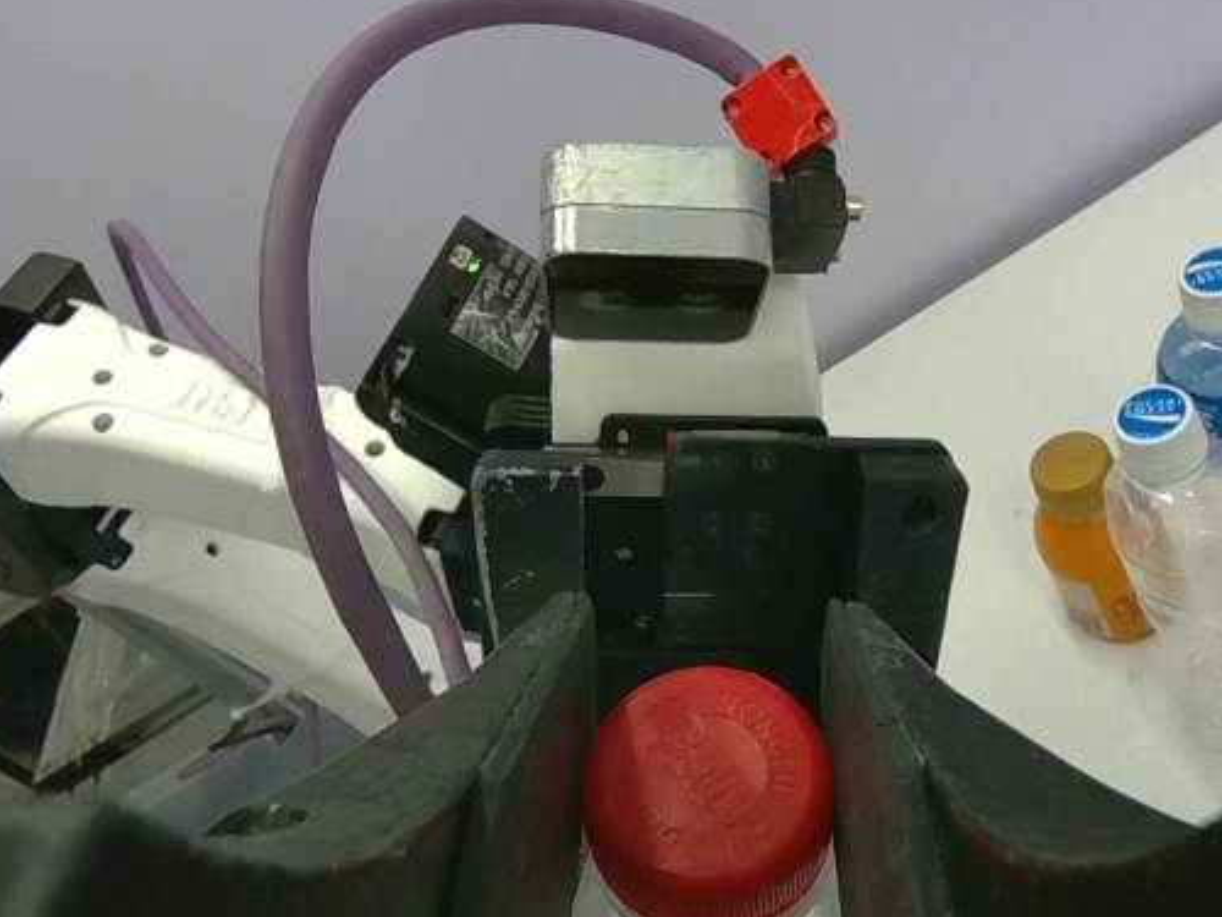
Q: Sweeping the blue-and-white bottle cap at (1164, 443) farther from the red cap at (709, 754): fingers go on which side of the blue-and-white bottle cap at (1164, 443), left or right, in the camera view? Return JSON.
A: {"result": "left"}
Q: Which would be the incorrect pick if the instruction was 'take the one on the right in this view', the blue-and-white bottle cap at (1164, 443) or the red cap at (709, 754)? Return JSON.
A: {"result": "the red cap"}
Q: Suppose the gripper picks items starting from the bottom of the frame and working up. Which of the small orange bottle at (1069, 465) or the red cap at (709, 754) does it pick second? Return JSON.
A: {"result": "the small orange bottle"}
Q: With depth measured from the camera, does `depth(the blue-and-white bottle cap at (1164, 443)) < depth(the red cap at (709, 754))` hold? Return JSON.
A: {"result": "no"}
